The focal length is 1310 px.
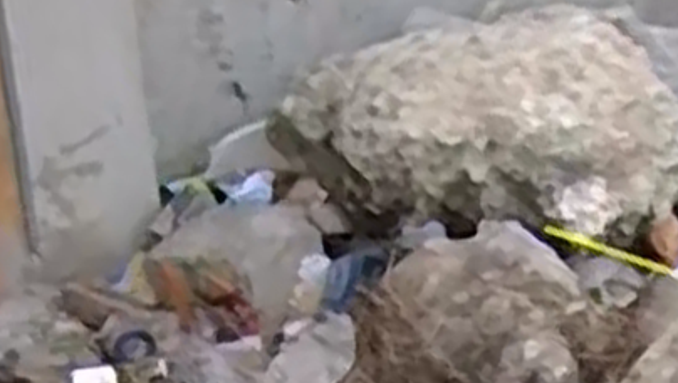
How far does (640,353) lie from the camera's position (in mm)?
1325

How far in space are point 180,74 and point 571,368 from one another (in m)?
0.617

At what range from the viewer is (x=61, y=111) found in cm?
152.2

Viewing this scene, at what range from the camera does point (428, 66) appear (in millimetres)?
1485

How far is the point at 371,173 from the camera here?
144.3 centimetres

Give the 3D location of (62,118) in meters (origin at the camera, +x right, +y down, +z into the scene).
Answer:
(-0.323, -0.086, 1.526)

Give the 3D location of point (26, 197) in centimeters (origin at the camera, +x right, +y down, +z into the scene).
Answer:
(-37.0, 0.7, 153.6)

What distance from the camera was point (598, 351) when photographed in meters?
1.309

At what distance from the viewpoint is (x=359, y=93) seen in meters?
1.475

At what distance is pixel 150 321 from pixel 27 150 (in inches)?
9.72

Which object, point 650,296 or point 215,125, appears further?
point 215,125

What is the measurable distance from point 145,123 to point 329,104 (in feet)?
0.801

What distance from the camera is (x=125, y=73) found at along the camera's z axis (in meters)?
1.550

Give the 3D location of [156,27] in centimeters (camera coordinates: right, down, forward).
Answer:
(-21.6, -19.4, 155.7)

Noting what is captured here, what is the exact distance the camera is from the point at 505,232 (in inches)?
55.81

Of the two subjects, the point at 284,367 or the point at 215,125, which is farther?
the point at 215,125

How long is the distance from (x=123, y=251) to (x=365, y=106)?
37.0 centimetres

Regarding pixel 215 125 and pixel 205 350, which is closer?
pixel 205 350

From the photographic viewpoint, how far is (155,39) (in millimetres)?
1565

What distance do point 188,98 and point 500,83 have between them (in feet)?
1.321

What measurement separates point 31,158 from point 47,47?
14.0 cm
